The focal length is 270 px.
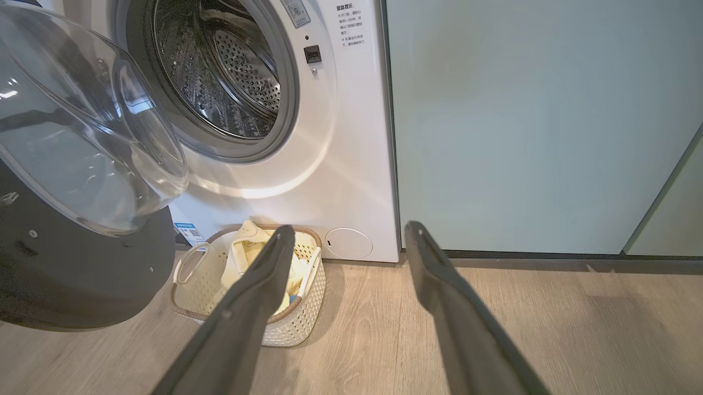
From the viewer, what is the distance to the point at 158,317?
67.9cm

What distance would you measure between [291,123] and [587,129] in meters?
0.454

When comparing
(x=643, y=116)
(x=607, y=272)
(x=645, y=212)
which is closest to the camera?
(x=643, y=116)

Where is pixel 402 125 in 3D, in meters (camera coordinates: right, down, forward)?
(0.080, -0.110, 0.419)

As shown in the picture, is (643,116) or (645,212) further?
(645,212)

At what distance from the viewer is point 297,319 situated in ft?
1.597

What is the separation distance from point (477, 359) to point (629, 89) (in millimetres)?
456

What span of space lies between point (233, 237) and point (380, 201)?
38.5 centimetres

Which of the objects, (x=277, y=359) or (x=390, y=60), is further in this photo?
(x=277, y=359)

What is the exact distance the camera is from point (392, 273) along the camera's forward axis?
65.9 centimetres

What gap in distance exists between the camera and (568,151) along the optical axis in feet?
1.288

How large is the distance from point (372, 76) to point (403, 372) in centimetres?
50.9

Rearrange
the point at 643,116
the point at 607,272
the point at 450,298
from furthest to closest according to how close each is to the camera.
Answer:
the point at 607,272, the point at 643,116, the point at 450,298

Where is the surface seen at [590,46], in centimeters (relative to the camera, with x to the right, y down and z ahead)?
(28.6, -18.0, 30.6)

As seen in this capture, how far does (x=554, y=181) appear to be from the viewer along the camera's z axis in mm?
427

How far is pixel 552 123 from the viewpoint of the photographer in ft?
1.220

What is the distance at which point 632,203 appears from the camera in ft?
1.395

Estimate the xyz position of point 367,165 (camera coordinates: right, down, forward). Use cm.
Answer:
(2.8, -5.4, 48.1)

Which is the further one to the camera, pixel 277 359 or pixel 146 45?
pixel 277 359

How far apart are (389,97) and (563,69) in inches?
8.81

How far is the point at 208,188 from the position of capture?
23.98 inches

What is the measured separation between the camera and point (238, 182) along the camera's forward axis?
0.589m

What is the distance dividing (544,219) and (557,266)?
0.711 ft
